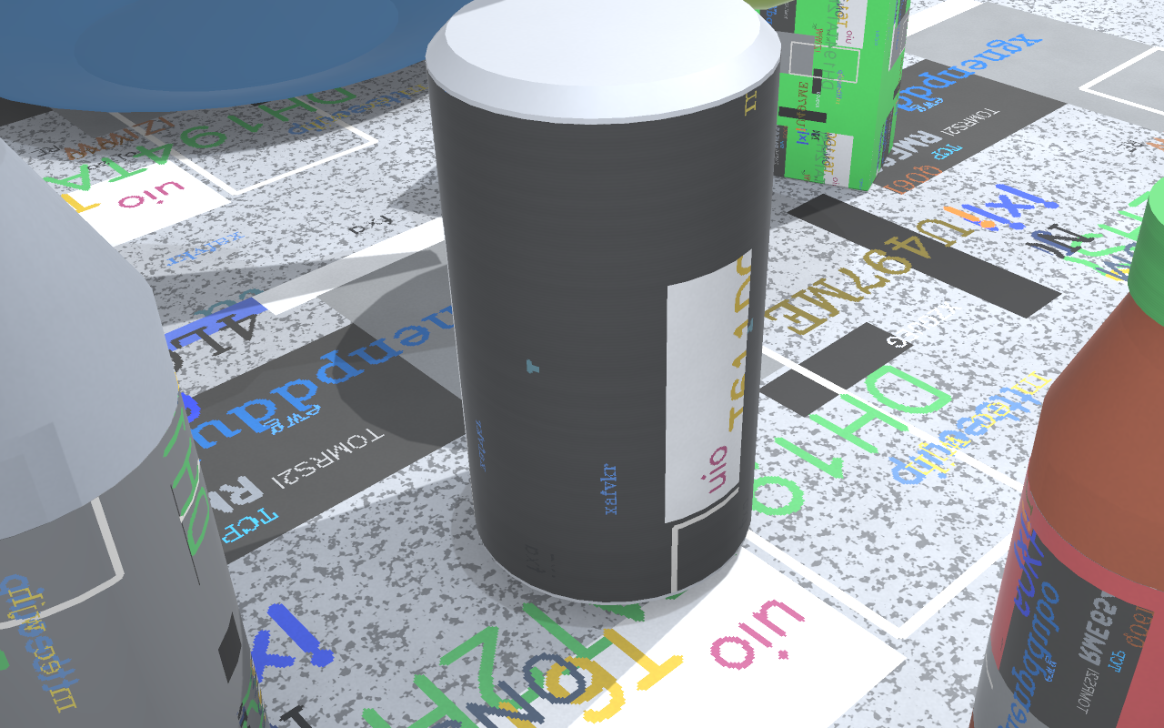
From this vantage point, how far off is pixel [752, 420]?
26.7cm

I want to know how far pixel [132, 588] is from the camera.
18.5cm

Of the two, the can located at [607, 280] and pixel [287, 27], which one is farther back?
pixel [287, 27]

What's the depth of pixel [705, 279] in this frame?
23.0cm

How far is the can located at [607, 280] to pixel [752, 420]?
6.0cm

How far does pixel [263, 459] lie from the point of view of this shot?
32.3cm

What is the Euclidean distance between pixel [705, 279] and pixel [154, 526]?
10.5cm

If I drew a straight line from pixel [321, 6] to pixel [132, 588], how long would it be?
45.7cm

